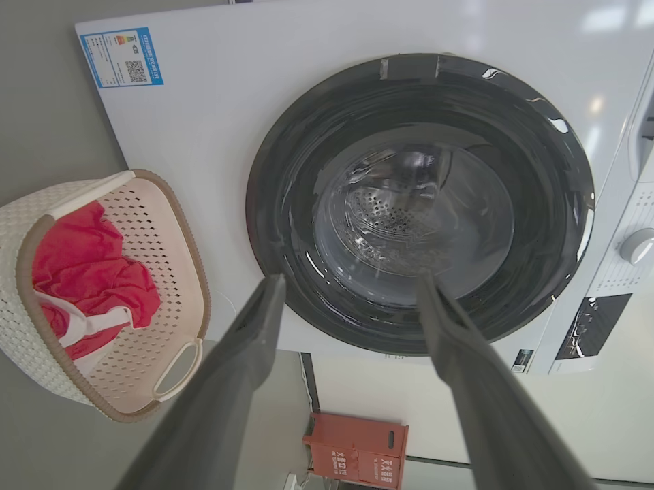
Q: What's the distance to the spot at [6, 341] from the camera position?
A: 36.5 cm
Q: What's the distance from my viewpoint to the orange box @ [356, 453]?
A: 182.9 cm
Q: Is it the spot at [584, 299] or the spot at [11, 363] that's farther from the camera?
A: the spot at [584, 299]
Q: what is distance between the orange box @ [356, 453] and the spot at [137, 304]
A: 176.3 cm
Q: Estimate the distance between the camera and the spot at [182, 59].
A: 49.9 cm
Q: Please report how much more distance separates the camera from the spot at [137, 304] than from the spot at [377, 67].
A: 9.2 cm
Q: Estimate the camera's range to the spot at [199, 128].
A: 54.1 cm
